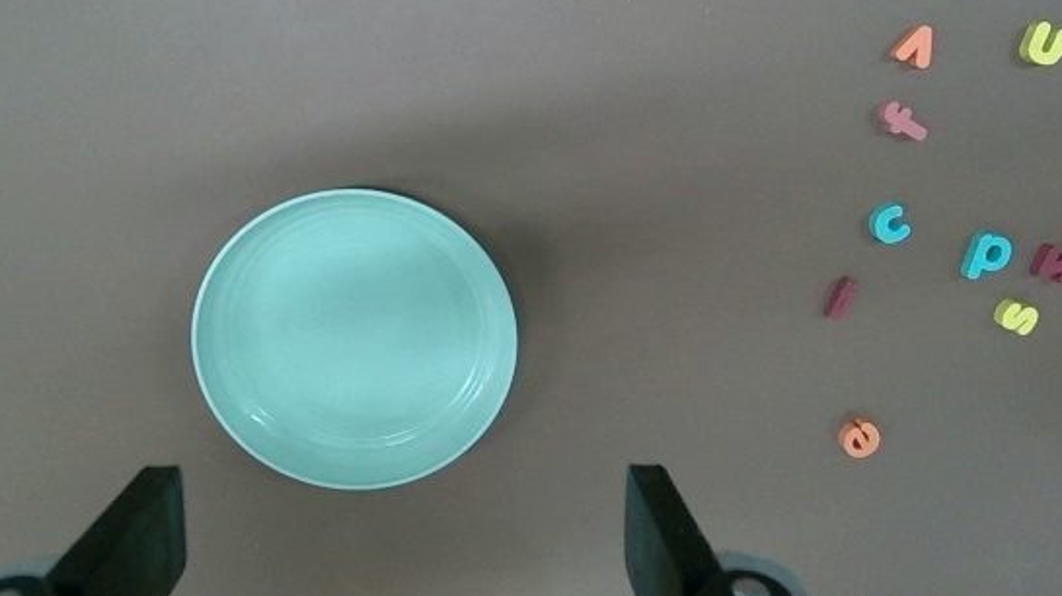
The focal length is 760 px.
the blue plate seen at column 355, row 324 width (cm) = 19.6
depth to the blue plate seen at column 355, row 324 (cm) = 47.9
